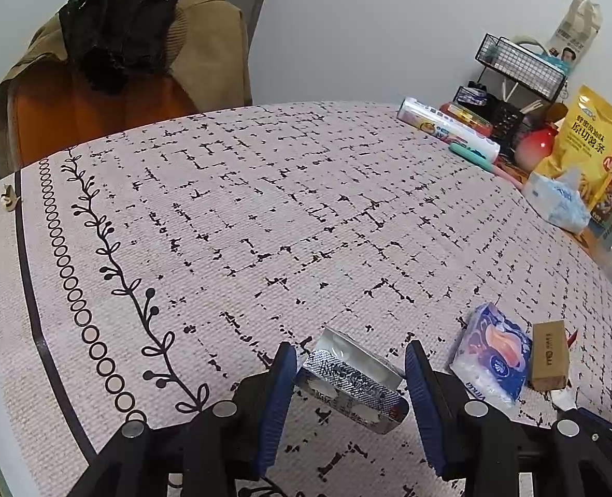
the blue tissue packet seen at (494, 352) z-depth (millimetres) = 175
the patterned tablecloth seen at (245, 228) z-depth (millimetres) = 231
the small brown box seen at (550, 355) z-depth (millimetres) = 169
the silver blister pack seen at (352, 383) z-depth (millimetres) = 121
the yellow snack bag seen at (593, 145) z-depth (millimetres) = 455
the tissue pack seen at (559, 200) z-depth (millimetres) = 397
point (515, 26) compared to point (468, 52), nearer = point (515, 26)
